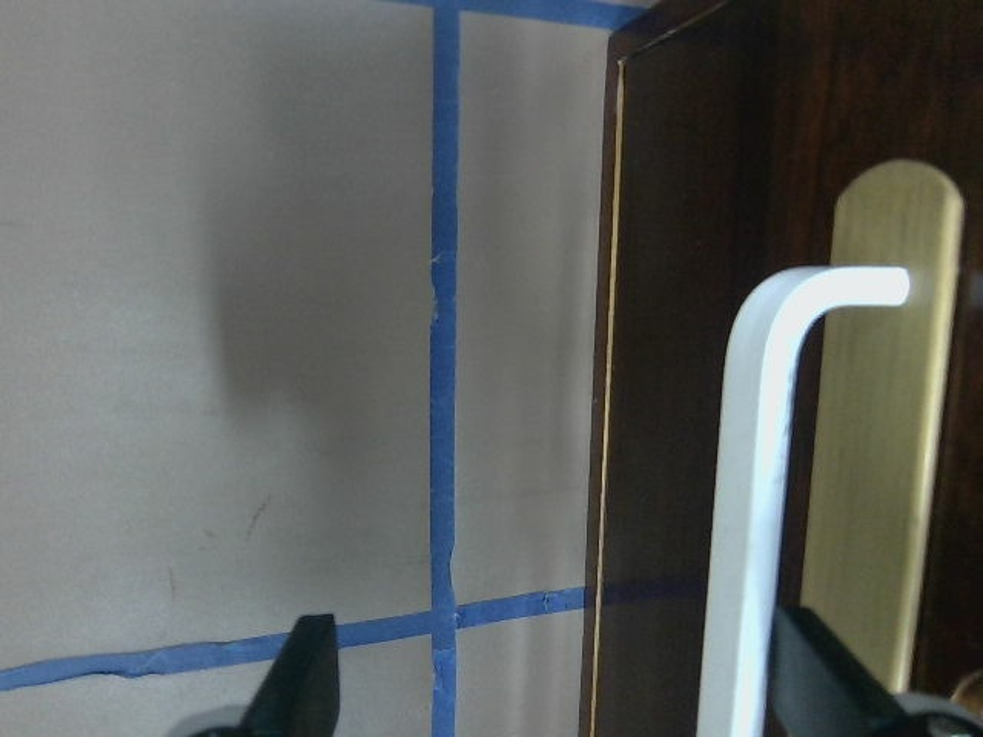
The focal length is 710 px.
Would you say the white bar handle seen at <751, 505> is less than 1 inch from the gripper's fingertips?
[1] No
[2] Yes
[1]

